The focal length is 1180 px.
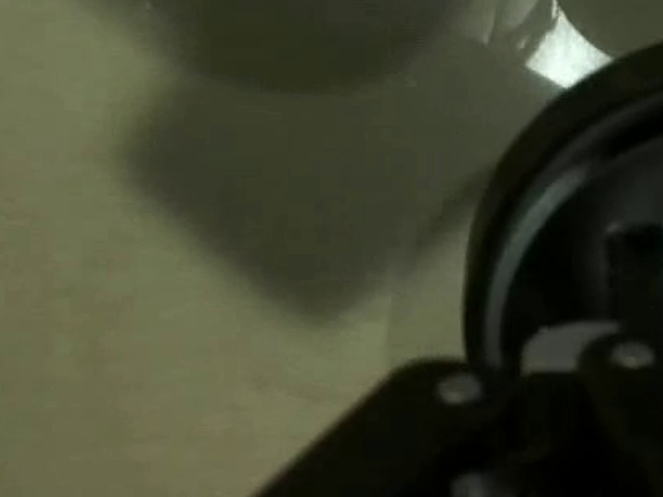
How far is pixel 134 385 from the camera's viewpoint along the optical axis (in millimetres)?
406

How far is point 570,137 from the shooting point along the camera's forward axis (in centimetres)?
16.9

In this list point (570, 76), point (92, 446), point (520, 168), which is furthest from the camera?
point (92, 446)

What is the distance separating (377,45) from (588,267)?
0.567ft

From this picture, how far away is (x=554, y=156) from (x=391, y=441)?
7.0 cm

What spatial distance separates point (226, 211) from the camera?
0.370 metres

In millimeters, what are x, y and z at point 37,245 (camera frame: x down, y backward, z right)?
(-2, -389, -87)

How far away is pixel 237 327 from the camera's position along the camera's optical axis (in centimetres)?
38.9

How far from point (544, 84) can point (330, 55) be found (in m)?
0.061

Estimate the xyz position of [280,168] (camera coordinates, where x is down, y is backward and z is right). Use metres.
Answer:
(-0.024, -0.361, -0.014)

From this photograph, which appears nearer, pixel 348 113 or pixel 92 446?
pixel 348 113

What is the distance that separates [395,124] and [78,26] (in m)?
0.093

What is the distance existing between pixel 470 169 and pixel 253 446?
0.126 m

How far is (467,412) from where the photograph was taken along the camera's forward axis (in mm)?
118

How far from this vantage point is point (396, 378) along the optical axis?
12.2cm

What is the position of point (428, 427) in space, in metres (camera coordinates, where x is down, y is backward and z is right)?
(0.017, -0.115, 0.010)

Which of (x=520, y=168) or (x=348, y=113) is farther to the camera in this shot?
(x=348, y=113)

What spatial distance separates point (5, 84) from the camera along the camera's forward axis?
367mm

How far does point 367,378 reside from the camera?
38.8cm

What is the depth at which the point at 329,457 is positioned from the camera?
0.371 feet

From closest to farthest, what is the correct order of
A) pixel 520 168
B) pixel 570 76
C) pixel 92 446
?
1. pixel 520 168
2. pixel 570 76
3. pixel 92 446

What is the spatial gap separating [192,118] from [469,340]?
7.49 inches
